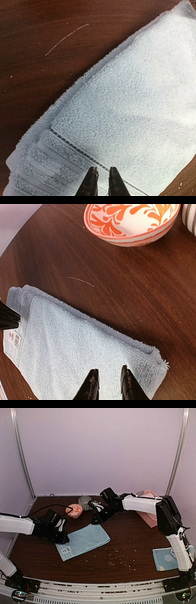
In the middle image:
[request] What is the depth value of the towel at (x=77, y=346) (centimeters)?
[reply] 16 cm.
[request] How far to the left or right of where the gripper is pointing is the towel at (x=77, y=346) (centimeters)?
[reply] About 4 cm left, I think.
